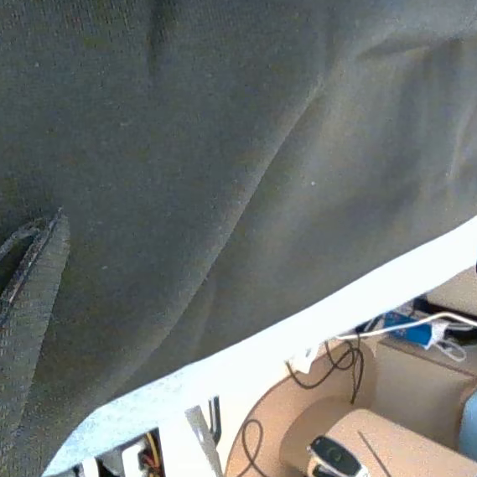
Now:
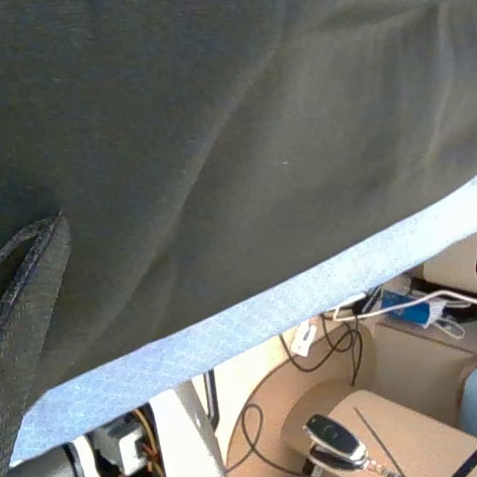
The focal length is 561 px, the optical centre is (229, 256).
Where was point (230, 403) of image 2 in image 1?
[231, 418]
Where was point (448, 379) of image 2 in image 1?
[448, 401]
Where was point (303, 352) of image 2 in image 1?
[305, 369]
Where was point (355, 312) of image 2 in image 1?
[358, 331]
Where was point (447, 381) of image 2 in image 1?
[447, 404]
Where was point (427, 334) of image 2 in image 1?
[429, 355]
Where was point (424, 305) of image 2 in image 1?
[426, 326]
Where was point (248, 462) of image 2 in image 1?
out of view
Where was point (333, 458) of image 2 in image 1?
out of view
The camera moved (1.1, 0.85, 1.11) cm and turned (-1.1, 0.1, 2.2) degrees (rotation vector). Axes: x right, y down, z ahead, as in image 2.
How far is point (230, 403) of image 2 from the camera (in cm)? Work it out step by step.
Same point in image 1: (231, 418)
Lens distortion: small
Without the rotation = (231, 418) rotated by (1.1, -0.1, -2.2) degrees = (236, 406)
Parallax in x = 236 − 230 = 6 px, too small to triangulate
Depth by eye ≈ 110.8 cm
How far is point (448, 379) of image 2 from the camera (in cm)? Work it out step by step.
Same point in image 1: (448, 401)
Lens distortion: small
Without the rotation = (448, 401) rotated by (1.1, -0.1, -2.2) degrees = (451, 381)
Parallax in x = 451 − 448 = 3 px, too small to triangulate
Depth by eye ≈ 132.9 cm
